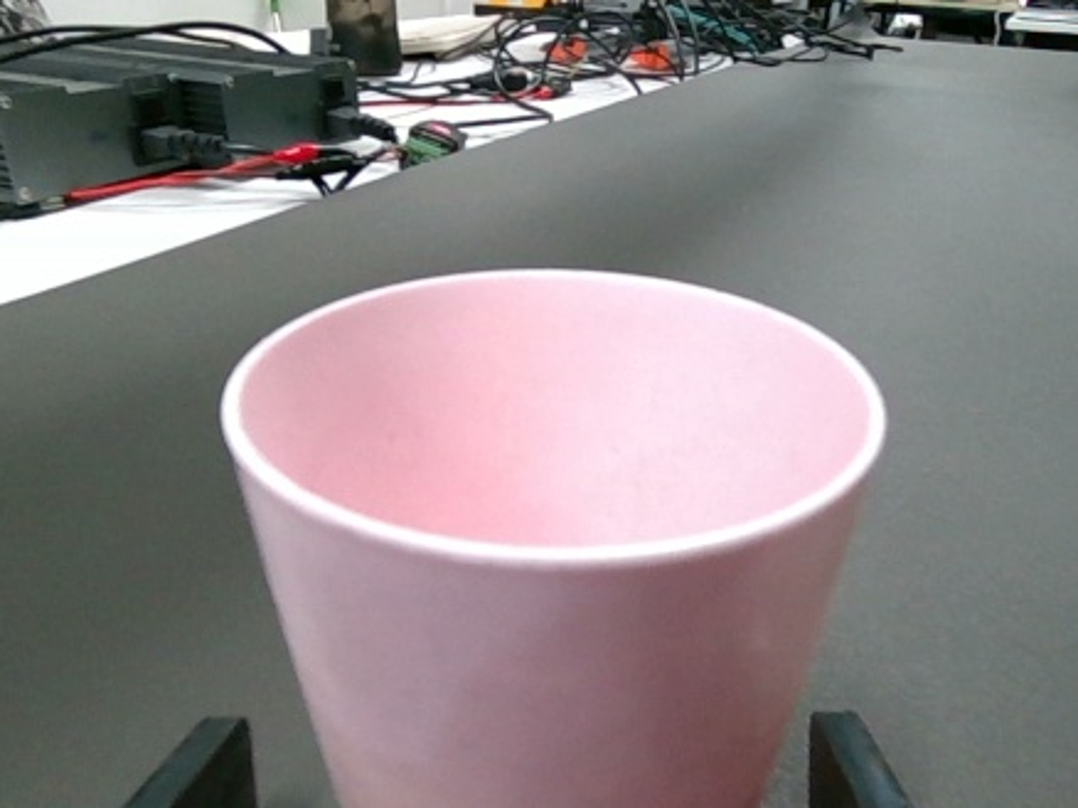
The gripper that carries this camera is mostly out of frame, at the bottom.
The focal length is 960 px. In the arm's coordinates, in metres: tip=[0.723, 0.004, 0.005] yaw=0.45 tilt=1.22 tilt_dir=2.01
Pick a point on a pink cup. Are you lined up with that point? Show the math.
Pink cup: pixel (552, 498)
Spot straight below the gripper: (536, 779)
Offset right in the picture ≈ 0.003 m
Offset up in the picture ≈ 0.011 m
Picture right, in the arm's axes = (cos(yaw), sin(yaw)) = (cos(0.45), sin(0.45)) = (0.900, 0.435)
Picture up, in the arm's axes = (-sin(yaw), cos(yaw)) = (-0.435, 0.900)
Move = offset right · picture right + offset up · picture up = 0.003 · (0.900, 0.435) + 0.011 · (-0.435, 0.900) = (-0.002, 0.011) m
New position = tip + move = (0.723, 0.004) + (-0.002, 0.011) = (0.721, 0.015) m
Length of the move = √((-0.002)² + 0.011²) = 0.011 m
Lined up (within 0.02 m)? 0.011 < 0.02, so yes
